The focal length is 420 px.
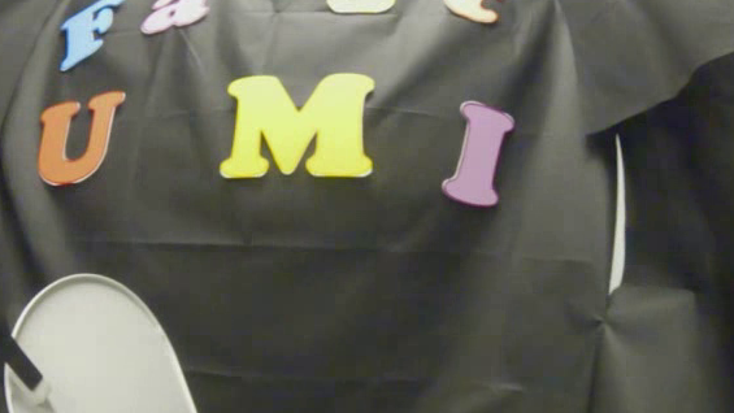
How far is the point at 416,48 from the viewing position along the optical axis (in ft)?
3.60

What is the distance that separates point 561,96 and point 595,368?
2.689 feet

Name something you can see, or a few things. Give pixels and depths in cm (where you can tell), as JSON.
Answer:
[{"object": "cloth wall", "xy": [369, 330], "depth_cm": 103.6}, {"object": "short dark handle", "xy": [5, 344]}]

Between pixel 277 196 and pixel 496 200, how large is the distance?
560 millimetres

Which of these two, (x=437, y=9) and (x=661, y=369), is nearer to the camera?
(x=661, y=369)

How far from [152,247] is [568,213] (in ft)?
3.68

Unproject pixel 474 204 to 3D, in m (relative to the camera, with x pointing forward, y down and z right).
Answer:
(1.041, -0.013, 0.270)

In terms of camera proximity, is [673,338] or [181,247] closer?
[673,338]

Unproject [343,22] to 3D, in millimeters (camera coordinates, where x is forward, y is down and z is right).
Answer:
(1140, -648, -67)

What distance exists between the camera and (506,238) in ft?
3.37

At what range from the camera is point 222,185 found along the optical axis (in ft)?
3.60

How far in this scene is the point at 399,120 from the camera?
1080 millimetres

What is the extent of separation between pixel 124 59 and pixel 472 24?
1106 millimetres

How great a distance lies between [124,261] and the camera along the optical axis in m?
1.09

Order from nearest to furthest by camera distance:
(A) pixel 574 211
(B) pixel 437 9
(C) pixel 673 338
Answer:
(C) pixel 673 338 < (A) pixel 574 211 < (B) pixel 437 9

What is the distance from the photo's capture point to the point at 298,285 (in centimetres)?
105.5

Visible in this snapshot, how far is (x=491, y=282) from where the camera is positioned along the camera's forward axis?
1.03 m

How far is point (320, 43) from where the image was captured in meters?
1.13
